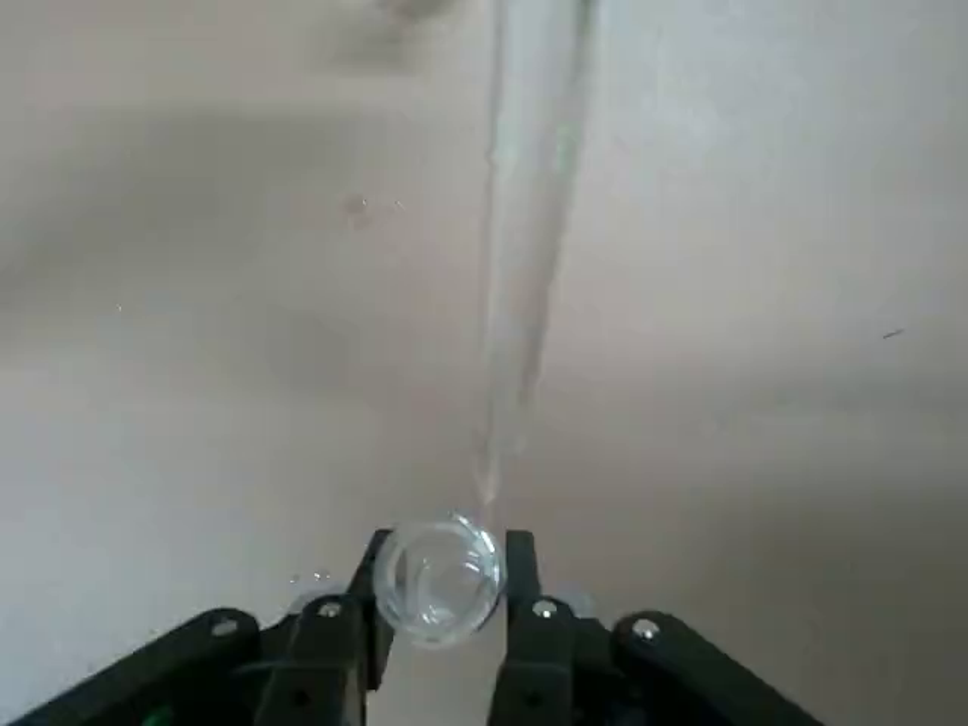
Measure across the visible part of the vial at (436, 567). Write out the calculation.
True span ~ 2.7 cm
Edges: (429, 522), (450, 643)
Apparent span = sqrt((450 - 429)**2 + (643 - 522)**2) = 123 px
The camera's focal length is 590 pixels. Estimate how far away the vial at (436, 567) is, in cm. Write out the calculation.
Distance = focal length * true span / apparent span = 590 * 2.7 / 123 = 13.0 cm
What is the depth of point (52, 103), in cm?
33.8
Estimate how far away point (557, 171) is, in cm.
32.7
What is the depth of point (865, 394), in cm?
30.4
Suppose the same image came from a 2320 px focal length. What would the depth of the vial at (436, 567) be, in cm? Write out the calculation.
Distance = focal length * true span / apparent span = 2320 * 2.7 / 123 = 50.9 cm
